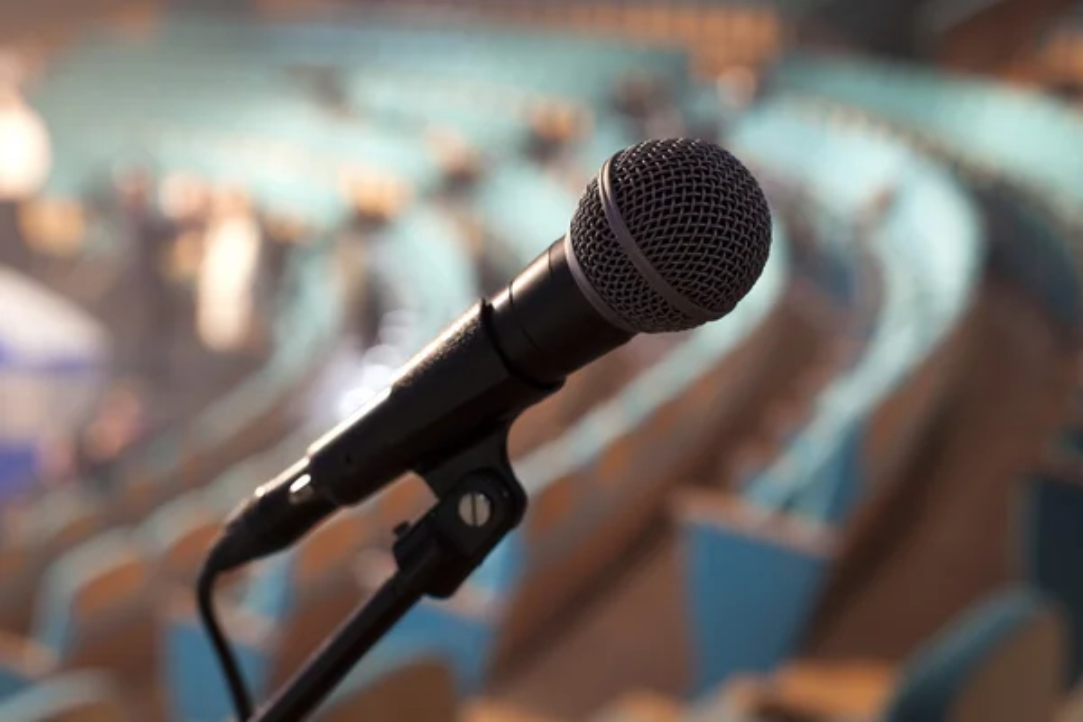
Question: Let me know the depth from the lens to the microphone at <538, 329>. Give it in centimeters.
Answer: About 48.3 centimeters.

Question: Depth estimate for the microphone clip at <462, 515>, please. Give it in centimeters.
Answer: I'd estimate 52.0 centimeters.

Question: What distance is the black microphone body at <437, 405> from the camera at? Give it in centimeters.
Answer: 50.7 centimeters, roughly.

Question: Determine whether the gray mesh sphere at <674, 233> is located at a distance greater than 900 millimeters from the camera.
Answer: No.

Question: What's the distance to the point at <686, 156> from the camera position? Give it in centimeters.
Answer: 47.9 centimeters from the camera.

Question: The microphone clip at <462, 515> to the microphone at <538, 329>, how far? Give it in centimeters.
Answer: 6.6 centimeters or so.

